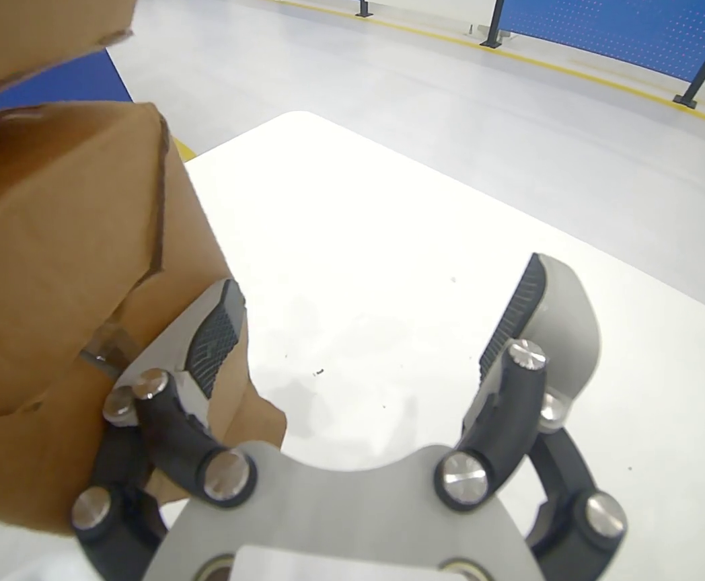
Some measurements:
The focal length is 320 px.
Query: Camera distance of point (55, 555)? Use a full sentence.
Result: Looking through the camera, point (55, 555) is about 0.31 m away.
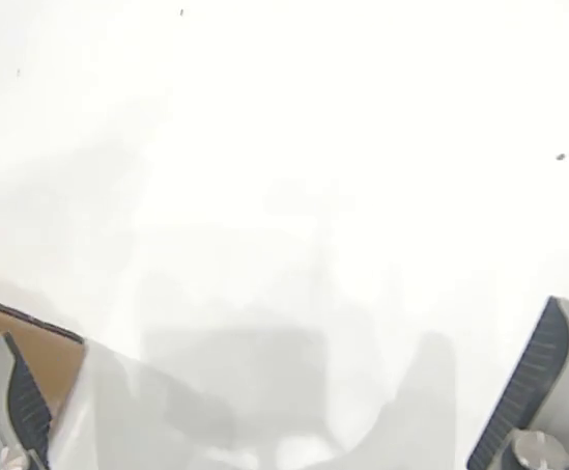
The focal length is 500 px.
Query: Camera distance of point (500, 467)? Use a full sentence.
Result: Looking through the camera, point (500, 467) is about 0.07 m away.
